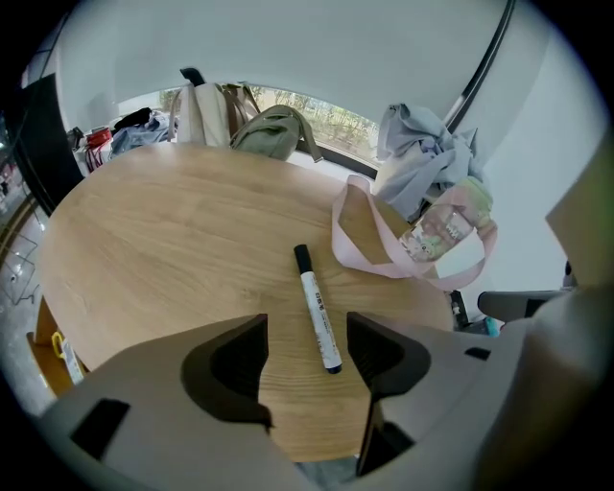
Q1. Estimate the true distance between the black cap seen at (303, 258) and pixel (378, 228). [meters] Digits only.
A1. 0.186

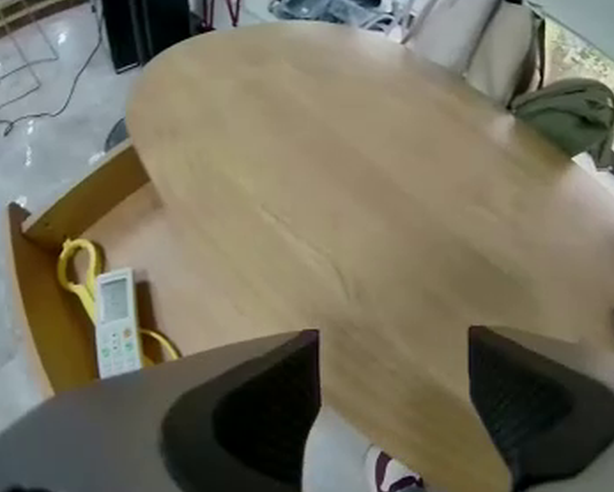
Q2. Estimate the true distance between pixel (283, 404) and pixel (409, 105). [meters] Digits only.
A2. 0.349

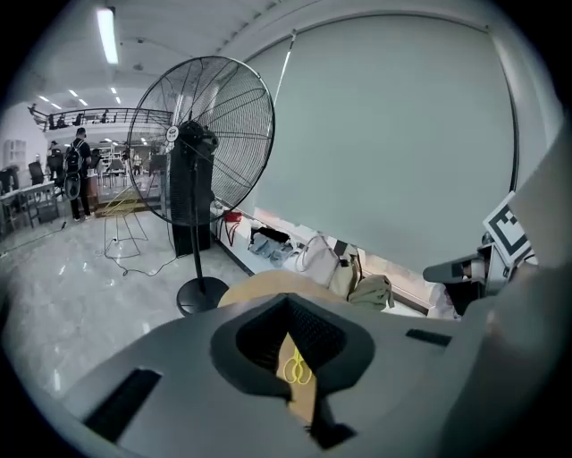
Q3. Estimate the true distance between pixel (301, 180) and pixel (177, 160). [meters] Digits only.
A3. 0.745

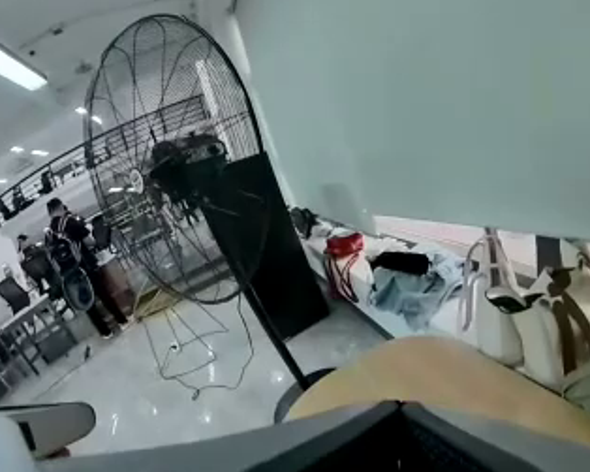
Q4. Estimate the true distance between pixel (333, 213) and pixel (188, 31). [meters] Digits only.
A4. 3.070

